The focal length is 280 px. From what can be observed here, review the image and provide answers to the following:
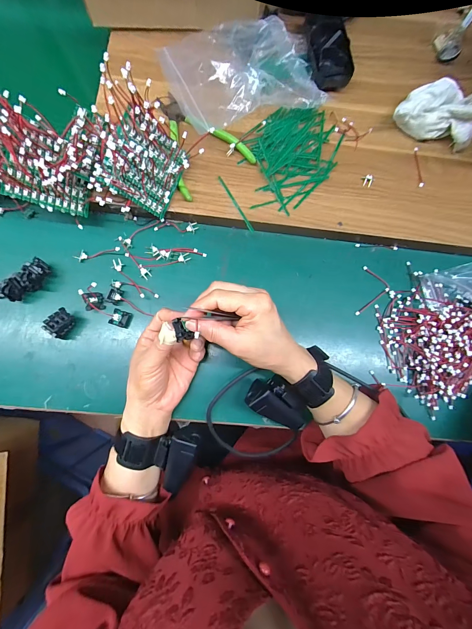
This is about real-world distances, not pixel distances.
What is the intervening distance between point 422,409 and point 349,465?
13.9cm

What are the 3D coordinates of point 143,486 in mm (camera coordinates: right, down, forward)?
(-103, 191, 313)

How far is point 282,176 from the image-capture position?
0.37m

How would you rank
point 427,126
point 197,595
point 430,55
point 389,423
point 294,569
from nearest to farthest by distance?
1. point 197,595
2. point 294,569
3. point 389,423
4. point 427,126
5. point 430,55

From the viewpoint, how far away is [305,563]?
22.5 cm

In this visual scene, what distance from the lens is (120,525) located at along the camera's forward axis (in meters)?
0.30

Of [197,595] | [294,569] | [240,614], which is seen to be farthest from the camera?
[294,569]

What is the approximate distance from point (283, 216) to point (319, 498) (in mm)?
317

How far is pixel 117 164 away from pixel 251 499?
0.39 meters

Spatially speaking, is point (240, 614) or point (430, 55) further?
point (430, 55)

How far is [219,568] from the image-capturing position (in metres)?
0.21

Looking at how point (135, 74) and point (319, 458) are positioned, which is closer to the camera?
point (319, 458)

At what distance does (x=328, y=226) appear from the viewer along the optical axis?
1.199 ft

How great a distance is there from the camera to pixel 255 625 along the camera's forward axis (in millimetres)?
196

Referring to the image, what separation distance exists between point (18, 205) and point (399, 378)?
0.55 metres

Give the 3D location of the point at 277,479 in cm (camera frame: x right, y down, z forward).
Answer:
(4.7, 18.3, 31.3)

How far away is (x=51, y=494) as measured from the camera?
2.210 ft

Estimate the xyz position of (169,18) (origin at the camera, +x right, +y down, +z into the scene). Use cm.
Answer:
(-9.0, -40.1, 38.2)

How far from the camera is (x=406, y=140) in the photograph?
0.39 m

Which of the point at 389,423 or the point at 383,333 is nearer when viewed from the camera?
the point at 389,423

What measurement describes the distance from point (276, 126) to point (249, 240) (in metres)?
0.15

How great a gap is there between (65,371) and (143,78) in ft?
1.31

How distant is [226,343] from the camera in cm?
27.0
